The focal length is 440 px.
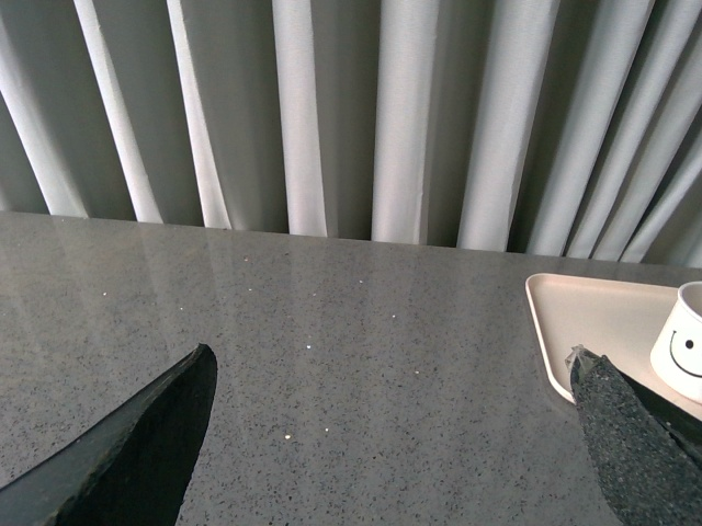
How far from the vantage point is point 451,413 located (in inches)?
15.43

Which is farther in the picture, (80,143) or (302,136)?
(80,143)

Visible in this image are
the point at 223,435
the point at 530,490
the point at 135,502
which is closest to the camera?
the point at 135,502

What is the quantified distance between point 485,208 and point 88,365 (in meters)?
0.53

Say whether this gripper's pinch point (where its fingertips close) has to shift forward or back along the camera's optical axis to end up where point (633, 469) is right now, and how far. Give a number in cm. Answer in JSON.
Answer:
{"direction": "back", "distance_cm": 2.3}

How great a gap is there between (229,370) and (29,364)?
20.5cm

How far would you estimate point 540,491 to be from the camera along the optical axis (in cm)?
33.0

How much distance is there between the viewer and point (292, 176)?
634 mm

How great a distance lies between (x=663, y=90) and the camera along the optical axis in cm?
48.9

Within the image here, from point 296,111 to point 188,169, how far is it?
225mm

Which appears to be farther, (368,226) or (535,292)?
(368,226)

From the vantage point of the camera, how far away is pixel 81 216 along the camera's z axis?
72.8 cm

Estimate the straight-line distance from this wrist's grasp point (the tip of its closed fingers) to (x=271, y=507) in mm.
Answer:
271

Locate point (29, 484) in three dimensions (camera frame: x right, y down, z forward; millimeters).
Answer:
(-45, 30, 60)

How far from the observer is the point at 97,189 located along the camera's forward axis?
2.376ft

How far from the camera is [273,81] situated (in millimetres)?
592

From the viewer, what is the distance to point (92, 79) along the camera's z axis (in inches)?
24.58

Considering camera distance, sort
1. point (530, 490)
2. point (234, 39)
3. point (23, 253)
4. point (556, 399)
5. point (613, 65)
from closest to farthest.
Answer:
point (530, 490) → point (556, 399) → point (613, 65) → point (234, 39) → point (23, 253)

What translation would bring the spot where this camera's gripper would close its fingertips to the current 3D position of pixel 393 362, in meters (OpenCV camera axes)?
(0.035, 0.074, 0.346)

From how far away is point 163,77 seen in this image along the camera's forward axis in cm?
59.9

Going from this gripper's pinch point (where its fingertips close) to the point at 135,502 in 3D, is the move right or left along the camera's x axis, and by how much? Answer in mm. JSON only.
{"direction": "left", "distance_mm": 44}

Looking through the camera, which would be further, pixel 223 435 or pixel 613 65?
pixel 613 65

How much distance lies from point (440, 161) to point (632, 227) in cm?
28.4

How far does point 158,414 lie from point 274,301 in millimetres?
466

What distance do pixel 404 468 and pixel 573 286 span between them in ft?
1.20

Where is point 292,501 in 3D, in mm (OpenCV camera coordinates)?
(-43, 171, 321)

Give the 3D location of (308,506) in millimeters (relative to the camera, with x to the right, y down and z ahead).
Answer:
(-30, 173, 317)
